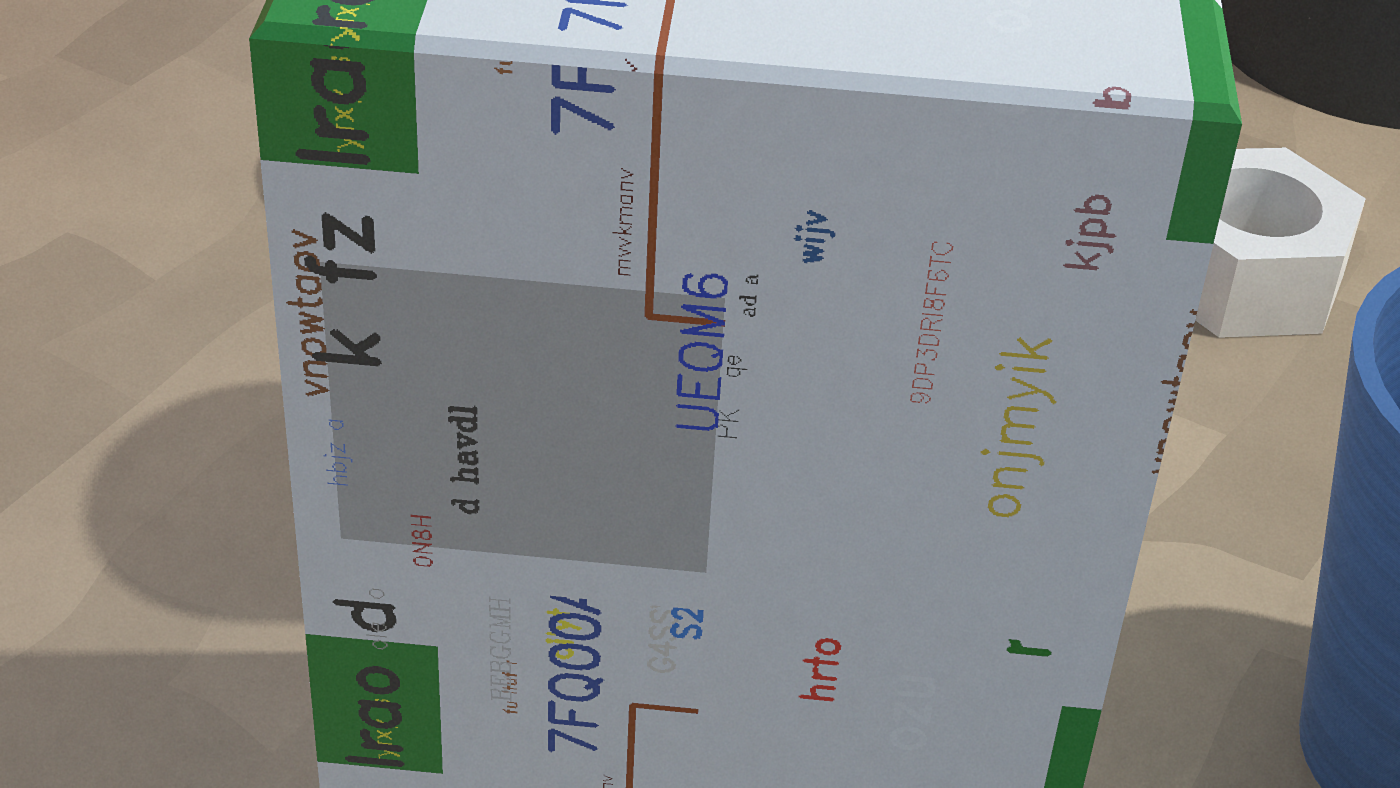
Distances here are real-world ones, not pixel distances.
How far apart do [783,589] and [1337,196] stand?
1.120 feet

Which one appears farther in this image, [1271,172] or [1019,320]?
[1271,172]

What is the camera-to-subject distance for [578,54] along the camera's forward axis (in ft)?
0.447

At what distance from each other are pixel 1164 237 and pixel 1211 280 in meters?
0.334

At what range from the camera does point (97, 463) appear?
426 mm

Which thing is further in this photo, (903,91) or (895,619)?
(895,619)

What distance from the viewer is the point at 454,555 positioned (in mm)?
164

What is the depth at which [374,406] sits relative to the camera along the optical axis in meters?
0.155

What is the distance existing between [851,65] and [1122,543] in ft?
0.137

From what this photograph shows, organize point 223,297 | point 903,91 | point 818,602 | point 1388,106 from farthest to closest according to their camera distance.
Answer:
point 1388,106 > point 223,297 > point 818,602 > point 903,91

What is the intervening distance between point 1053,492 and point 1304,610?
0.272 meters

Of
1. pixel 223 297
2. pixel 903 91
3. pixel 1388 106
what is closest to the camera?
pixel 903 91

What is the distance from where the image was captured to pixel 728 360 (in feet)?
0.492

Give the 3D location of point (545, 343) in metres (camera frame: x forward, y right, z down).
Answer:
(0.150, -0.010, -0.003)

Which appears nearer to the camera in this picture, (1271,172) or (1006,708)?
(1006,708)

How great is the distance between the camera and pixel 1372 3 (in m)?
0.516

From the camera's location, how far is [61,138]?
0.505m

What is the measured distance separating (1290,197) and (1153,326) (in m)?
0.353

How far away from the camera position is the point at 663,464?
156mm

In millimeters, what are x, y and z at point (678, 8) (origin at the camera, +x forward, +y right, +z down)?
(140, -1, -24)

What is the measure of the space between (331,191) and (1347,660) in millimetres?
253

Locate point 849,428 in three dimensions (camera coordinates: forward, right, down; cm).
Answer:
(15.3, 1.0, 0.2)

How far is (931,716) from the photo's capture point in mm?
170
